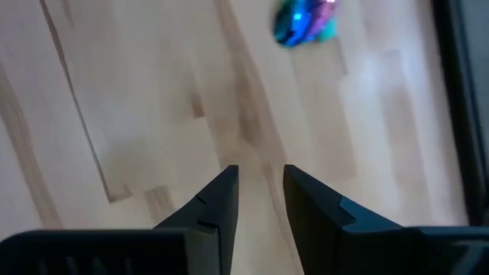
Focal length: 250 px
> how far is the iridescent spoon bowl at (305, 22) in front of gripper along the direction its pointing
14.0 cm.
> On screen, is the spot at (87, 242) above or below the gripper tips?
Below.
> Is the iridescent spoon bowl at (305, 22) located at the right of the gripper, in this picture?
Yes.
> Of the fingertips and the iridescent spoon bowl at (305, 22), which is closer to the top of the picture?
The iridescent spoon bowl at (305, 22).
